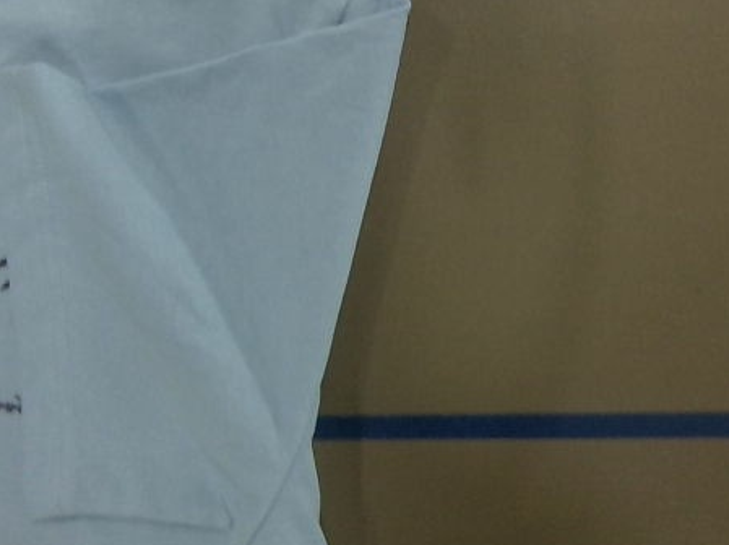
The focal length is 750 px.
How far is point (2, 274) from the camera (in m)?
0.301
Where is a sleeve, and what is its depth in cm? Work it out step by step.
Location: (202, 188)
Edges: (34, 213), (349, 267)
Apparent span = √((349 − 34)² + (267 − 213)²) = 320 px
Real span ≈ 12.9 cm
Depth = focal length × real span ÷ apparent span = 750 × 12.9 ÷ 320 = 30.2 cm
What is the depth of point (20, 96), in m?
0.305
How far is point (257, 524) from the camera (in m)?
0.289
